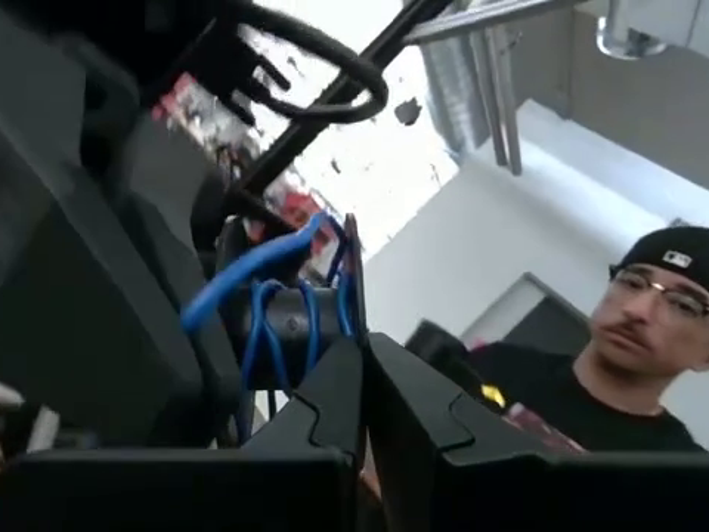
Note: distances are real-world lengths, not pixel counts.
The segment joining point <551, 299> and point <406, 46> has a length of 2.95 metres.
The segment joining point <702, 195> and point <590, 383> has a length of 2.94 metres.
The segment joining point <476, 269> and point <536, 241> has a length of 0.44 metres.
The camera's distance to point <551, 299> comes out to 3.30 metres.
